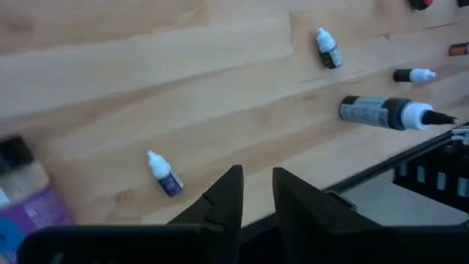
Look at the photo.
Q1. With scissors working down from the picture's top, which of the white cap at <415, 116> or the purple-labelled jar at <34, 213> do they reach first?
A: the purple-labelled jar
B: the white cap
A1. B

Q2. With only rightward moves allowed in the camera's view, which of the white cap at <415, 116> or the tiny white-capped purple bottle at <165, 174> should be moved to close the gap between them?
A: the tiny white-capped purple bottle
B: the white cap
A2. A

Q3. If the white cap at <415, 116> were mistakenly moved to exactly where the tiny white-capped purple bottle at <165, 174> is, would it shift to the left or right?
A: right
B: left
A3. B

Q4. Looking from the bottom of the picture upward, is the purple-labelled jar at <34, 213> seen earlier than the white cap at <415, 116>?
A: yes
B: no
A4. A

